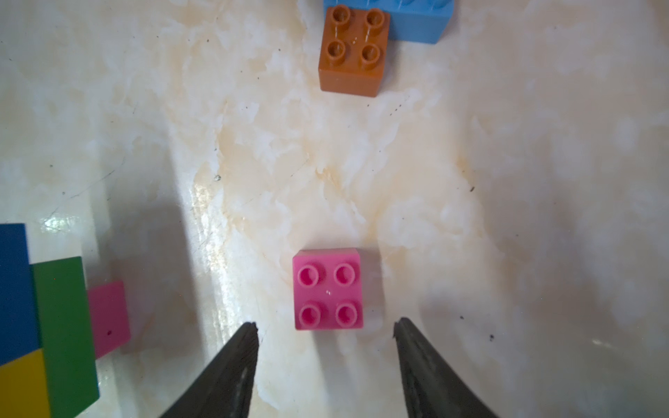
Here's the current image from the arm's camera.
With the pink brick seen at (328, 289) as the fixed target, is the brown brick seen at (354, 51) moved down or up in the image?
down
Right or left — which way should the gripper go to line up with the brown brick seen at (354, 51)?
right
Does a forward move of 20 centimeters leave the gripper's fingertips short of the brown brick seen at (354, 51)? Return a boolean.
false
